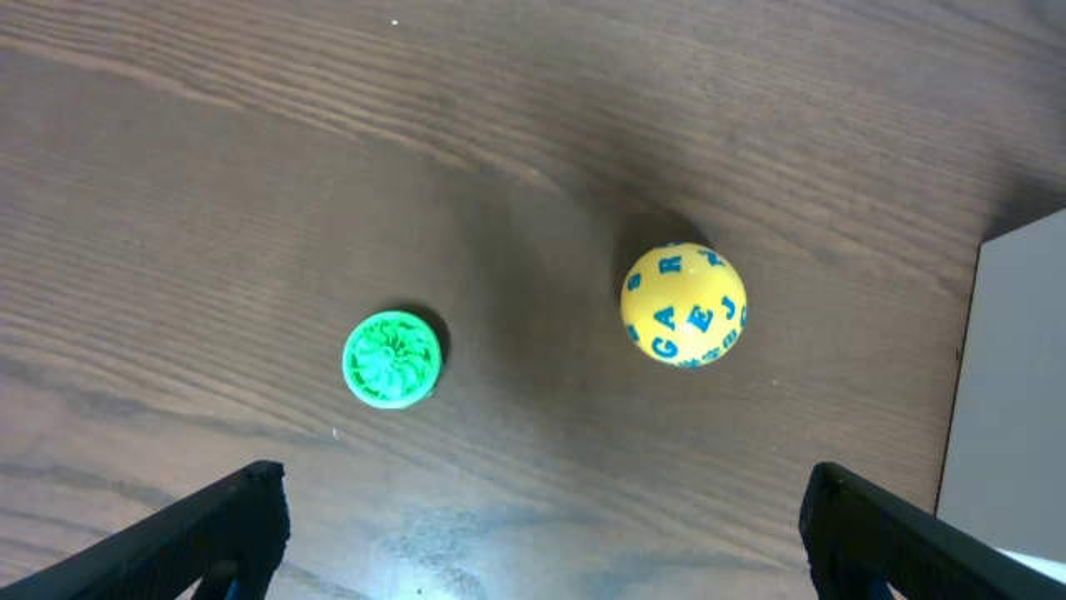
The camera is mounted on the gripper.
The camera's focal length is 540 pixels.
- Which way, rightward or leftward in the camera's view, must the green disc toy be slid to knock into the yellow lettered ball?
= rightward
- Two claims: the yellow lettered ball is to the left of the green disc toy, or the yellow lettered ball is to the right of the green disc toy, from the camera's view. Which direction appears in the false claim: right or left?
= left
